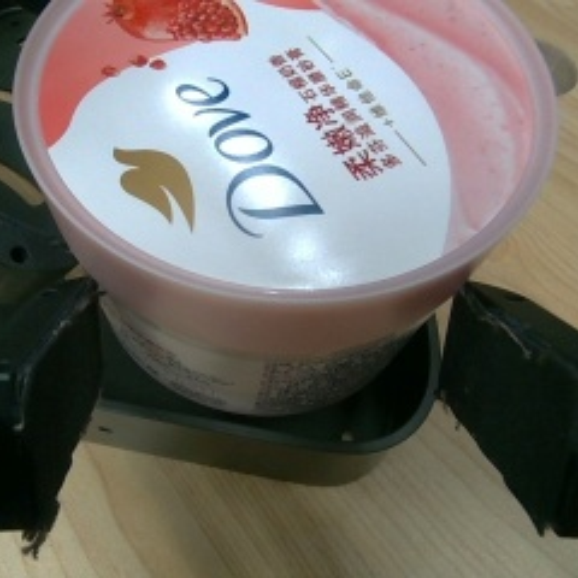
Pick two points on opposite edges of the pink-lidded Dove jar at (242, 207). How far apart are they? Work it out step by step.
True size ≈ 6.4 cm
Opposite edges: (51, 207), (528, 207)
Size in the image = 528 − 51 = 477 px
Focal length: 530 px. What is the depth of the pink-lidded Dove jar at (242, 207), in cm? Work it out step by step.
Distance from the camera = focal length × true size ÷ size in the image = 530 × 6.4 ÷ 477 = 7.1 cm
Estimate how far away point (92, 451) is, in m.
0.167
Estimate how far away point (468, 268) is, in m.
0.070
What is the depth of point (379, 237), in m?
0.069
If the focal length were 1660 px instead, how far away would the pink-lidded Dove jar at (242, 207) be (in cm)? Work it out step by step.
Distance from the camera = focal length × true size ÷ size in the image = 1660 × 6.4 ÷ 477 = 22.3 cm
